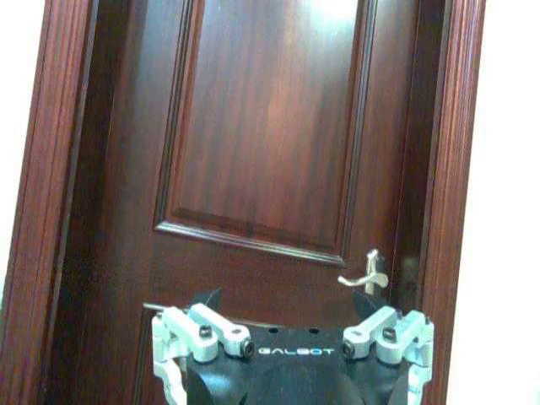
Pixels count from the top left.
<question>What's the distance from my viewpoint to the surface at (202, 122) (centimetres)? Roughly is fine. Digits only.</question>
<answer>61</answer>
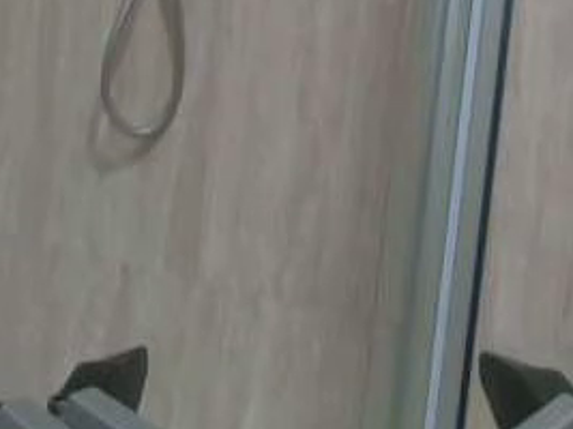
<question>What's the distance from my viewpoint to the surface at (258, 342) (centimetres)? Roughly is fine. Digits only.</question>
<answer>101</answer>
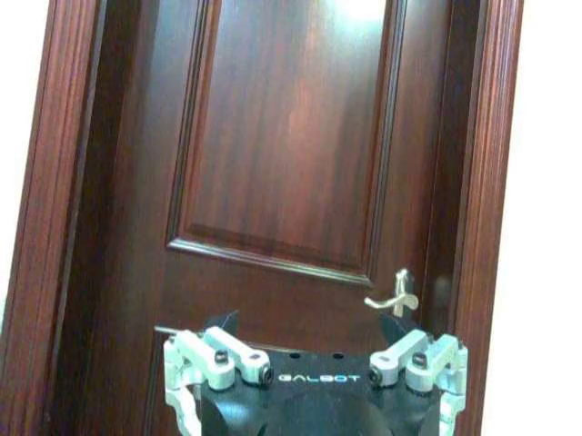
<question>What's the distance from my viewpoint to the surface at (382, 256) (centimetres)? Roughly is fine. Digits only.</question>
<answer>64</answer>
